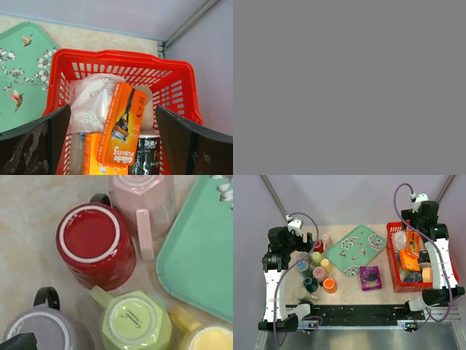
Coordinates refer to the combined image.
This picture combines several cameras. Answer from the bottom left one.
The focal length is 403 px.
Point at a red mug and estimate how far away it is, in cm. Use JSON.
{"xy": [96, 244], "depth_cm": 45.0}
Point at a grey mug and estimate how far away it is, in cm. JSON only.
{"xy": [51, 345], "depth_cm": 42.4}
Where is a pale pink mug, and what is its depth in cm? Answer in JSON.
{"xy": [142, 187], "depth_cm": 43.8}
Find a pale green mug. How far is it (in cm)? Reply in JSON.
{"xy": [133, 328], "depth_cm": 39.7}
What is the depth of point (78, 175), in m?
0.571
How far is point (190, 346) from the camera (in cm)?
39.5
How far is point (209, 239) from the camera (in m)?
0.526
